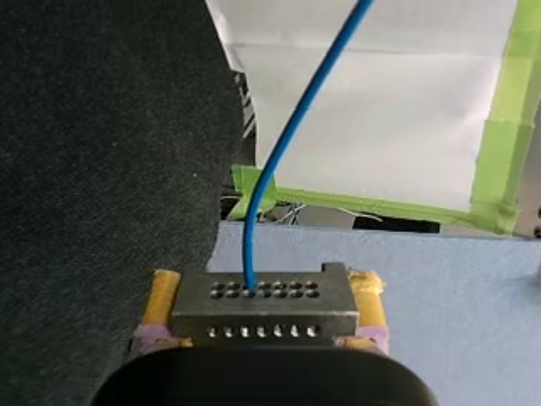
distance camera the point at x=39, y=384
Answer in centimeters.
36.3
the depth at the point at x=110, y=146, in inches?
16.2
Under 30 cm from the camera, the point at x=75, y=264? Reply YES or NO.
NO
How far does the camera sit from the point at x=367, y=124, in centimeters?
53.4
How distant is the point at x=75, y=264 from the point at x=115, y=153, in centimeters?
9.6
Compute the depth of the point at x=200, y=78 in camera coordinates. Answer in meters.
0.550
